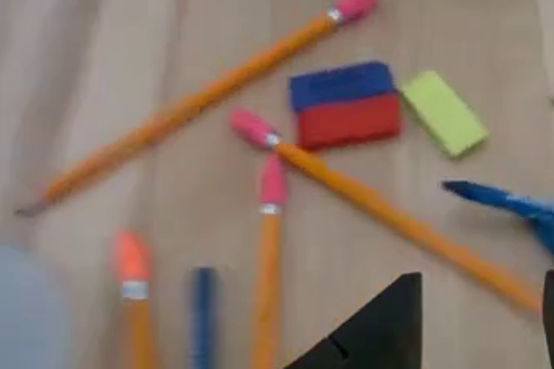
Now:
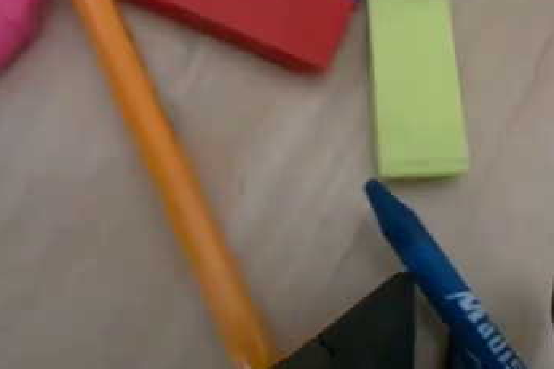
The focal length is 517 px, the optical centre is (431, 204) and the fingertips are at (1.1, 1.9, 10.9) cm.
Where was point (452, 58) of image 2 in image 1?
[451, 92]
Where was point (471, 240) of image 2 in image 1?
[507, 162]
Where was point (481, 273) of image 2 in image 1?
[519, 174]
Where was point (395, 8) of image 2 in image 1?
[414, 86]
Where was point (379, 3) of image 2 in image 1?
[407, 90]
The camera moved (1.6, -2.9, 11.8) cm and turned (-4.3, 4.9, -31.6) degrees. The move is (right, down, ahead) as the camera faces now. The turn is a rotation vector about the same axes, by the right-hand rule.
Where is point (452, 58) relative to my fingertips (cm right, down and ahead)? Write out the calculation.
Same point in image 1: (451, 92)
Lens distortion: small
Corrected for the turn = (451, 92) rotated by (4.3, -4.9, 31.6) degrees = (476, 69)
Disparity in x = 476 - 452 = 24 px
Pixels from centre = 476 - 431 = 45 px
Depth = (focal length * move right - pixels from centre * move ahead) / disparity = (517 * 1.6 - 45 * 11.8) / 24 = (827.2 - 531) / 24 = 296.2 / 24 = 12.3 cm
Right of the camera = (x - centre x) * depth / focal length = (452 - 431) * 12.3 / 517 = 0.5 cm
Down from the camera = (y - centre y) * depth / focal length = (58 - 204) * 12.3 / 517 = -3.5 cm
Offset = (right, down, depth) - fingertips = (0.5, -3.5, 12.3) - (1.1, 1.9, 10.9) = (-0.6, -5.4, 1.4) cm
Would the fingertips close on that exact spot? no
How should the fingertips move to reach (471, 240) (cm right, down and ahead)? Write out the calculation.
Same point in image 1: (507, 162)
Lens distortion: small
Corrected for the turn = (507, 162) rotated by (4.3, -4.9, 31.6) degrees = (486, 159)
Disparity in y = 159 - 240 = -81 px
Pixels from centre = 159 - 204 = -45 px
Depth = (focal length * move down - pixels from centre * move ahead) / disparity = (517 * (-2.9) - (-45) * 11.8) / (-81) = (-1499.3 - (-531)) / (-81) = -968.3 / (-81) = 12.0 cm
Right of the camera = (x - centre x) * depth / focal length = (471 - 431) * 12.0 / 517 = 0.9 cm
Down from the camera = (y - centre y) * depth / focal length = (240 - 204) * 12.0 / 517 = 0.8 cm
Offset = (right, down, depth) - fingertips = (0.9, 0.8, 12.0) - (1.1, 1.9, 10.9) = (-0.2, -1.1, 1.1) cm
Would the fingertips close on that exact spot? maybe
